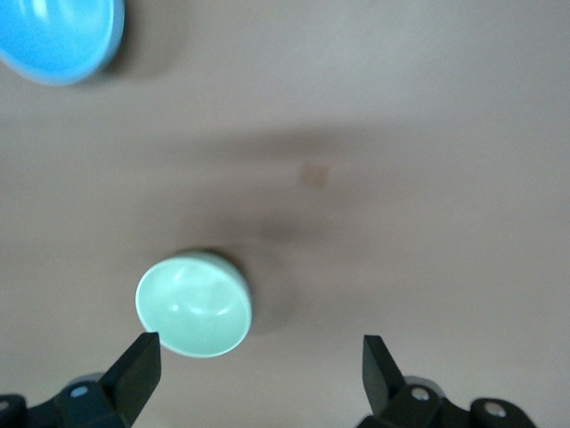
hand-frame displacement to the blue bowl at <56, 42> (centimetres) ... left by 20.9, up by 20.5, forward by 19.1
